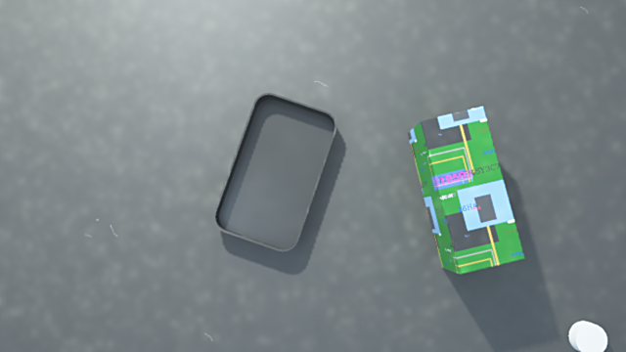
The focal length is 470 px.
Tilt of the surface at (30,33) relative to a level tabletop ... 0 deg
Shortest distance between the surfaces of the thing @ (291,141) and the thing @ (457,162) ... 68 millimeters
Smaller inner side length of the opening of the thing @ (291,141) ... 77 millimeters
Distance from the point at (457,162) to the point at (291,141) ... 152 millimeters
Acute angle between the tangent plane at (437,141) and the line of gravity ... 90 deg
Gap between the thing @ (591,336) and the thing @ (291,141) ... 261 millimeters
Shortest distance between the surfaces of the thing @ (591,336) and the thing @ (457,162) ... 93 millimeters
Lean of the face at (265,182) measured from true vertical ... 90 deg
